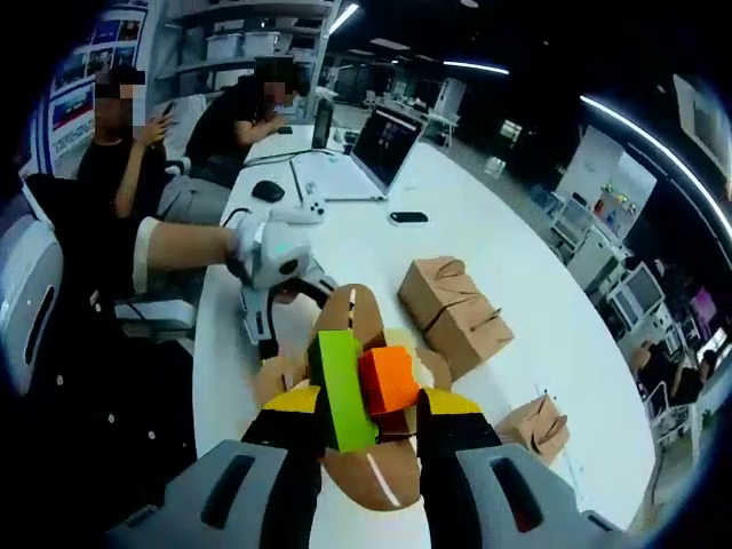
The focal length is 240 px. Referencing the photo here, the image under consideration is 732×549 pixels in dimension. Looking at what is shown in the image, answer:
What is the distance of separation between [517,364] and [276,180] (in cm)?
79.5

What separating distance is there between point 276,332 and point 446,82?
19.742 feet

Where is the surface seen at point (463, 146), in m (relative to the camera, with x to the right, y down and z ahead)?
(2.087, -2.918, 4.636)

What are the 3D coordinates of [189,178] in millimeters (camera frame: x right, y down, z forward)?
(-782, -415, 756)

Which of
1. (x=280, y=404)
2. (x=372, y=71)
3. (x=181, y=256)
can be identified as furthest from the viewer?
(x=372, y=71)

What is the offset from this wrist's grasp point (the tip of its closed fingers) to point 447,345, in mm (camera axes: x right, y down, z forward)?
(105, 52, 219)

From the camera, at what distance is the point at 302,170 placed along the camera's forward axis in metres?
0.721

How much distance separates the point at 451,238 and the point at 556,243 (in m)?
2.959

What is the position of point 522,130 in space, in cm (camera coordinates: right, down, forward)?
(313.1, -301.4, 363.2)

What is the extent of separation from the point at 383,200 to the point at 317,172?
0.807 ft

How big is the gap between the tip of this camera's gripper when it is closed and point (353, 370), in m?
0.025

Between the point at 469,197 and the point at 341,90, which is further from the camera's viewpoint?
the point at 341,90

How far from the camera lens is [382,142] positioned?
703mm

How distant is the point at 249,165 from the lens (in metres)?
0.711

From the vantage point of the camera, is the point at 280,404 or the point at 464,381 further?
the point at 464,381

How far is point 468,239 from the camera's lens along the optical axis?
2.194 feet

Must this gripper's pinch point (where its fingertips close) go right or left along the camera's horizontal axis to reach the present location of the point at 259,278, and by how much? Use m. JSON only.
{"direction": "left", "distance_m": 0.131}

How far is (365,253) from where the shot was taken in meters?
0.511

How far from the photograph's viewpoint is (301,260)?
0.247 m

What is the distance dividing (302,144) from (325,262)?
799 millimetres

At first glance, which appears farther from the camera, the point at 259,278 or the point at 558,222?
the point at 558,222

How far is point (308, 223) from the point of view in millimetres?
534

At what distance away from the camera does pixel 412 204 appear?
735mm

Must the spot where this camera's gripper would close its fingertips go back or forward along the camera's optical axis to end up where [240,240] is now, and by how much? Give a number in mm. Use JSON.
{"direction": "forward", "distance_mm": 88}

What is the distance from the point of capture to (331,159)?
2.760ft

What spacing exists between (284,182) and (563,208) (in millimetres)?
3250

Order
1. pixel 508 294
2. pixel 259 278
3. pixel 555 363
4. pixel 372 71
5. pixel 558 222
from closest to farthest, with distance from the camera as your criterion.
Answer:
pixel 259 278, pixel 555 363, pixel 508 294, pixel 558 222, pixel 372 71
